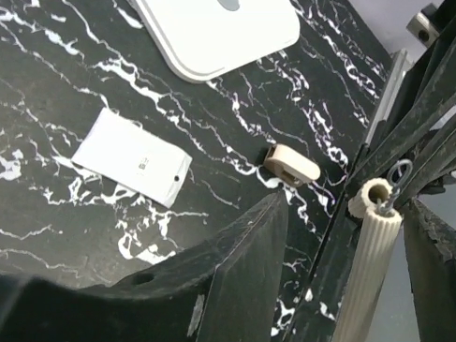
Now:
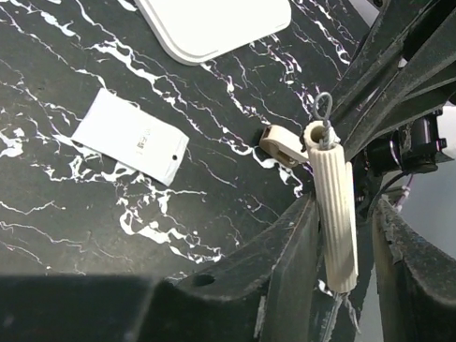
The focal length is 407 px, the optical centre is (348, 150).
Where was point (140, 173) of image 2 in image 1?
[141, 195]
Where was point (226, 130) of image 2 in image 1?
[230, 149]
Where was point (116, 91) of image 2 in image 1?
[119, 110]
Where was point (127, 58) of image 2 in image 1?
[131, 76]
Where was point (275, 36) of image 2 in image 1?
[283, 51]
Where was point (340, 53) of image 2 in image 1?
[348, 69]
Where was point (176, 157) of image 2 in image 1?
[178, 178]
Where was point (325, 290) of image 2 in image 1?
[327, 314]
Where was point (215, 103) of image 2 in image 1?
[220, 121]
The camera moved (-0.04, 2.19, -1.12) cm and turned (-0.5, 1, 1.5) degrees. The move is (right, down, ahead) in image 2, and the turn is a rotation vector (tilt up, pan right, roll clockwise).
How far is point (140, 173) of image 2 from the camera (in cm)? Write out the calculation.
Match in image 1: (141, 195)
Lens distortion: small
Without the rotation = (141, 195) rotated by (0.5, -1, -1.5) degrees = (133, 197)
Shift in y = 197 − 173 = 24 px
Pixels from centre = 197 − 150 = 47 px
Depth = (focal length × move down − pixels from centre × move ahead) ÷ shift = (407 × 2.19 − 47 × (-1.12)) ÷ 24 = (891.33 − (-52.64)) ÷ 24 = 943.97 ÷ 24 = 39.3 cm
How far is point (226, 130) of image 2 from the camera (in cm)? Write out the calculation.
Match in image 1: (230, 149)
Lens distortion: small
Without the rotation = (230, 149) rotated by (0.5, -1, -1.5) degrees = (222, 149)
Shift in y = 149 − 130 = 19 px
Pixels from centre = 149 − 150 = -1 px
Depth = (focal length × move down − pixels from centre × move ahead) ÷ shift = (407 × 2.19 − (-1) × (-1.12)) ÷ 19 = (891.33 − 1.12) ÷ 19 = 890.21 ÷ 19 = 46.9 cm
